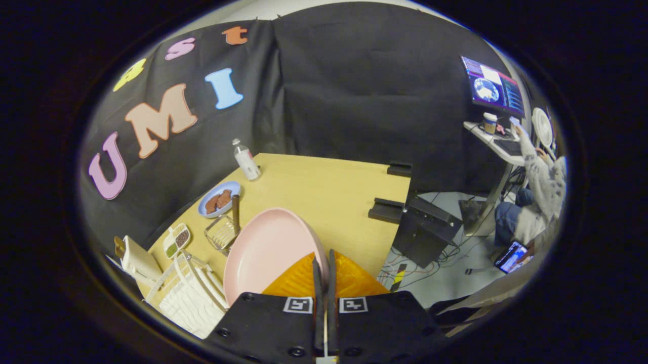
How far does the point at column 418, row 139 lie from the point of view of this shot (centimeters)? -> 81.1 cm
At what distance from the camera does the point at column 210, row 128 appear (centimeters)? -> 74.6 cm
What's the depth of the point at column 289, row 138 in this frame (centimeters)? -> 122.9 cm
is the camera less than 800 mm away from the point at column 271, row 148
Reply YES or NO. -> NO
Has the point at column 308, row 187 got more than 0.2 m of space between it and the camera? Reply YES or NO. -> YES
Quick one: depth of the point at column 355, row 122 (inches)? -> 35.9 in
